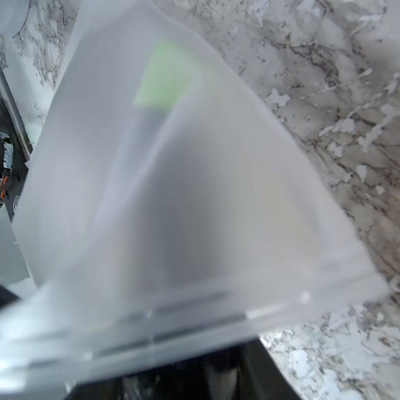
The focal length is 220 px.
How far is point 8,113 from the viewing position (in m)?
0.333

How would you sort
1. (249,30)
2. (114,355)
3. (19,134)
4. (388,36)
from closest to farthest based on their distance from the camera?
(114,355) < (388,36) < (249,30) < (19,134)

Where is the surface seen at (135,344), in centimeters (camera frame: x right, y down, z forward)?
(-2.3, 4.7, 7.6)

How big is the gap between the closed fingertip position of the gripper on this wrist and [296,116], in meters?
0.149

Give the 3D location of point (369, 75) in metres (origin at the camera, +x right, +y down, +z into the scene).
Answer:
(0.104, -0.072, 0.150)

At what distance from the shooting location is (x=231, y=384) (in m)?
0.072

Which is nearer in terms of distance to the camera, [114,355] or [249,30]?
[114,355]

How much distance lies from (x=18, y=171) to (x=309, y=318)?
0.391 metres

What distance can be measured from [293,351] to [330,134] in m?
0.143

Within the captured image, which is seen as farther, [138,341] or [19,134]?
[19,134]

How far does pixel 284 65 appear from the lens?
6.68 inches

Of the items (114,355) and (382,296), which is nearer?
(114,355)

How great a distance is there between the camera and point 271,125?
17.0 centimetres

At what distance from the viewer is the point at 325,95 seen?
0.160 metres

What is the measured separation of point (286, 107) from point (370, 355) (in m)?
0.158

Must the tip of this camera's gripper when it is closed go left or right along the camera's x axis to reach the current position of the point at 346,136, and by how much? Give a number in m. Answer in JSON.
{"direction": "right", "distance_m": 0.103}

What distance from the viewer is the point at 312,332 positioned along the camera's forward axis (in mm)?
163

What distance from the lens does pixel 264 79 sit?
0.175m

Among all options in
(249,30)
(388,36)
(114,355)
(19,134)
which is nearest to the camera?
(114,355)

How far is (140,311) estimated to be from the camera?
0.299 feet

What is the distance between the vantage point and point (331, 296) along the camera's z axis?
15.5 cm

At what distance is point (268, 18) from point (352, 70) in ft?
0.232

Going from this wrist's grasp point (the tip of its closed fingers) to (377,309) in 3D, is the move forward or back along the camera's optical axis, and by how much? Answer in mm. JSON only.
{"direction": "forward", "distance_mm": 55}

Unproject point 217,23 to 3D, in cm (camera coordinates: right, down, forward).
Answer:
(1.4, -13.8, 18.9)

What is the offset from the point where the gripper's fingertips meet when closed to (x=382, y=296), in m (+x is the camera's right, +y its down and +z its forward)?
(0.119, 0.004, 0.053)

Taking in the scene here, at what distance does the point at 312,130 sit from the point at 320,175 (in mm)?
30
